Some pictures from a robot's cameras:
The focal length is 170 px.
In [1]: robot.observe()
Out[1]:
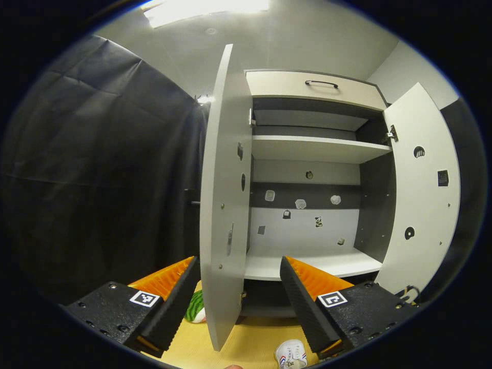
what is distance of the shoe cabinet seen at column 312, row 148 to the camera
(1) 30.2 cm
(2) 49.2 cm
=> 2
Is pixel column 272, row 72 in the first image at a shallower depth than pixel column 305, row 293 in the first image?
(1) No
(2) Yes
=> 1
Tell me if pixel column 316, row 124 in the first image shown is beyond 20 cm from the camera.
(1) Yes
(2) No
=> 1
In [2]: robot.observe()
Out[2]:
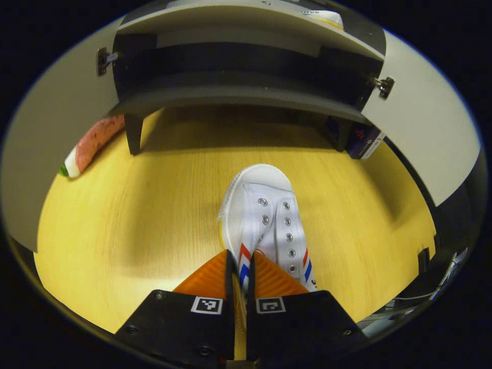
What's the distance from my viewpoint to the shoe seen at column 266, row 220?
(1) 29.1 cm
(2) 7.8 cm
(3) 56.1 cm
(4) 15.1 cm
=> 4
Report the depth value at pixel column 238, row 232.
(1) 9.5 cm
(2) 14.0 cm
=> 2
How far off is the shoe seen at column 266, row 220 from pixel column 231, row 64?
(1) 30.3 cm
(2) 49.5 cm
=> 2
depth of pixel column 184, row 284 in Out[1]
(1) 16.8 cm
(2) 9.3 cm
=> 2
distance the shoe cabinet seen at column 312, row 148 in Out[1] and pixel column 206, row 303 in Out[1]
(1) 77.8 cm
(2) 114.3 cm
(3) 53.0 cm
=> 3
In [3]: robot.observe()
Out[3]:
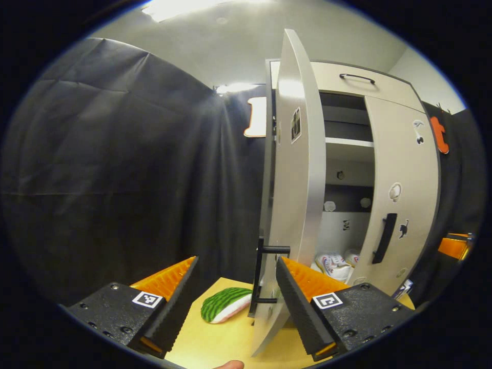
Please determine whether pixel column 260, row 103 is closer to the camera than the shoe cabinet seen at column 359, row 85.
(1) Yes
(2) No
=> 2
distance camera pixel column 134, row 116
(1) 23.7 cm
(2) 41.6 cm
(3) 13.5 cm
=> 2
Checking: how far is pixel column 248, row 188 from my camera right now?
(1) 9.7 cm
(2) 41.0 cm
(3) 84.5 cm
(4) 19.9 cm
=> 3
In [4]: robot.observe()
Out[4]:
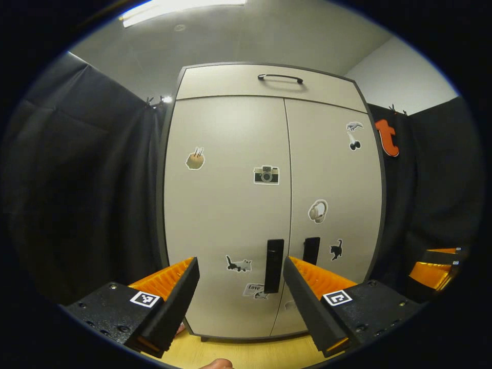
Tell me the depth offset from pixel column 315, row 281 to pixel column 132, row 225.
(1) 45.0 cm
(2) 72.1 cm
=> 1
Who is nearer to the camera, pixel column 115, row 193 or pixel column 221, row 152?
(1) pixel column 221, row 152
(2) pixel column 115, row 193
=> 1
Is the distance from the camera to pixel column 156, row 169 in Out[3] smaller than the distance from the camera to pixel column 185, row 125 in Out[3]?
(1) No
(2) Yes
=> 2
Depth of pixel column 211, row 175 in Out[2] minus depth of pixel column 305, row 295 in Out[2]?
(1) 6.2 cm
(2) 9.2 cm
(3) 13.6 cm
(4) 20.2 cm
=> 4
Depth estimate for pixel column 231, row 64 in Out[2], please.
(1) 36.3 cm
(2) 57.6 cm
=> 1
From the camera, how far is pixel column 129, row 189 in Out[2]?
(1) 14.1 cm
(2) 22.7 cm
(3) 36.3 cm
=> 2
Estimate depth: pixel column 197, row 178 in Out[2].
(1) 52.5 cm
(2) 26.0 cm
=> 2
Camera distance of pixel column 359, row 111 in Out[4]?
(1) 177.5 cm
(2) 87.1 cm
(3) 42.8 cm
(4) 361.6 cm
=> 3
